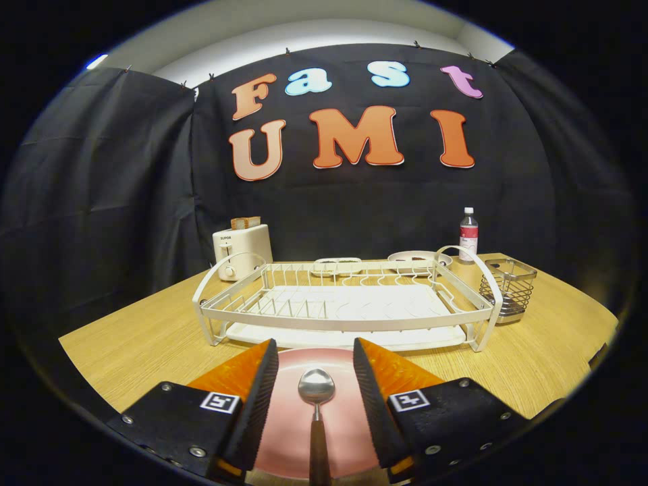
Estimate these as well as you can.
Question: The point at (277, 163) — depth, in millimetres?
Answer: 872 millimetres

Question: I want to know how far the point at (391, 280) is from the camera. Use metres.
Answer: 0.522 metres

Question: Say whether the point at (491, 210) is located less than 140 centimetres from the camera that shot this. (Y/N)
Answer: Y

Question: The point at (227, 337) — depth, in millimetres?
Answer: 293 millimetres

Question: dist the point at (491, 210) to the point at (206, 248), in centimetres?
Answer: 130.8 centimetres

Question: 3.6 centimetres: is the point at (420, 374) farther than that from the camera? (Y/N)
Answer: Y

